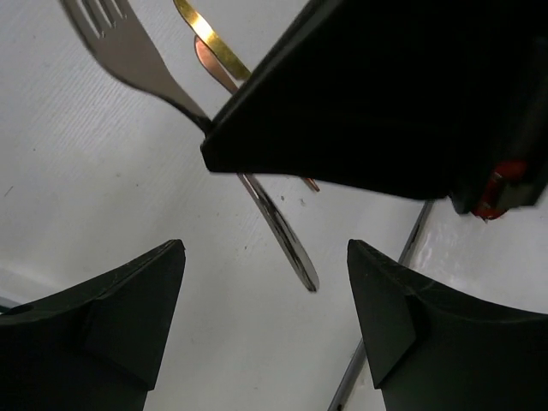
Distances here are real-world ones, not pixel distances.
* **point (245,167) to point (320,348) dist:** 14.4 in
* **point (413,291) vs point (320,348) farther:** point (320,348)
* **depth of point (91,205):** 11.7 in
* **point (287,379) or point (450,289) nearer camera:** point (450,289)
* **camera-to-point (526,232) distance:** 24.9 in
